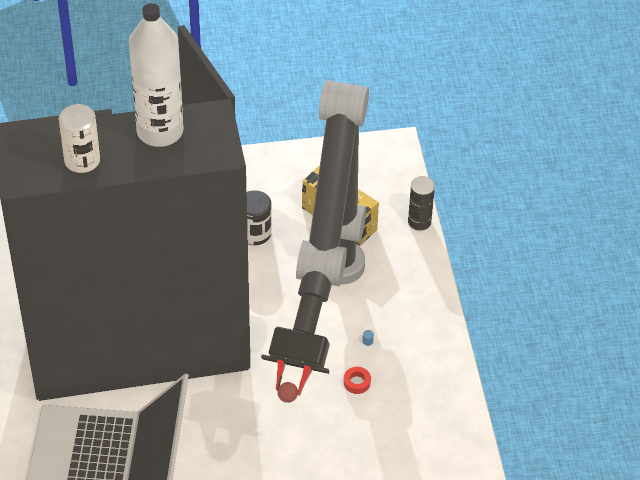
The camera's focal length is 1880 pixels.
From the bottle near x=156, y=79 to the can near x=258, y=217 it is 80 cm.
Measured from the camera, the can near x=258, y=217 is 411 cm away.
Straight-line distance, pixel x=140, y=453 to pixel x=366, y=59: 207 cm.
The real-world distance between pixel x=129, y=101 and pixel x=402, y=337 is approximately 169 cm.
